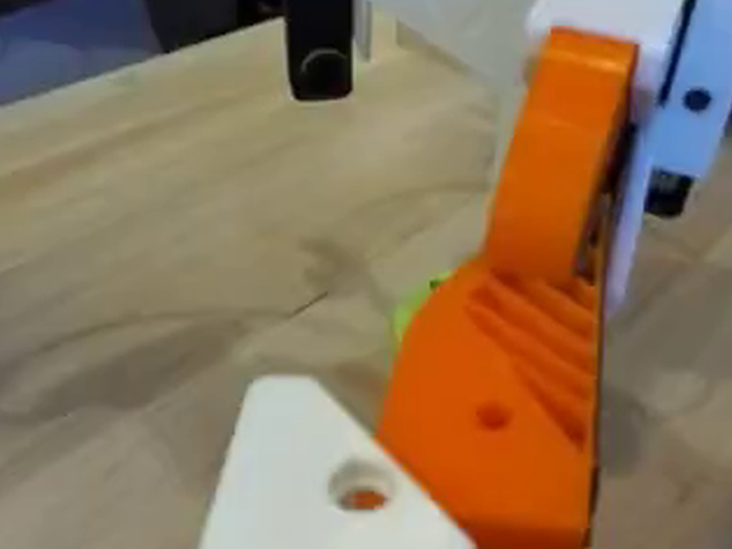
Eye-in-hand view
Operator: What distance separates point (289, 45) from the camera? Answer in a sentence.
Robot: Relative to the camera, point (289, 45) sits at a depth of 0.362 m.
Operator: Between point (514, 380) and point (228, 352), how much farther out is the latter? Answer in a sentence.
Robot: Point (228, 352) is farther from the camera than point (514, 380) by 0.298 m.
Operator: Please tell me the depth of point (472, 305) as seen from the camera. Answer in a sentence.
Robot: Point (472, 305) has a depth from the camera of 0.152 m.
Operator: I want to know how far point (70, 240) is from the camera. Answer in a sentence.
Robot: From the lens, point (70, 240) is about 0.505 m away.
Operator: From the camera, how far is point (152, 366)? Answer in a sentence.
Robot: The distance between the camera and point (152, 366) comes out to 0.420 m.
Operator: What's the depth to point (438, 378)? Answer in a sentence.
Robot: From where the picture was taken, point (438, 378) is about 0.131 m away.
